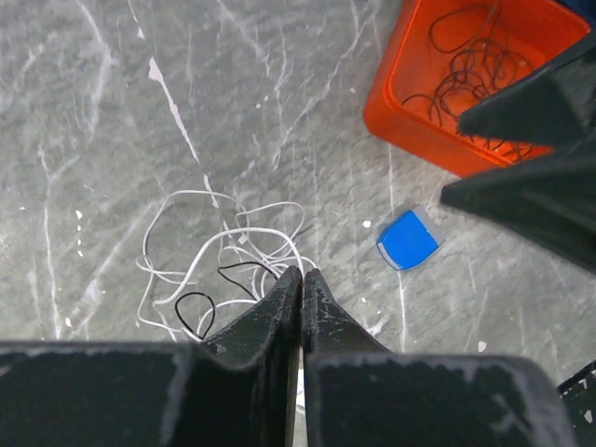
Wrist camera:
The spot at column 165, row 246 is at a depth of 332 millimetres.
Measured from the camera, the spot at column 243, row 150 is 357 millimetres away.
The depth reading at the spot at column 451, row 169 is 386 millimetres.
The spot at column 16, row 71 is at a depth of 333 millimetres.
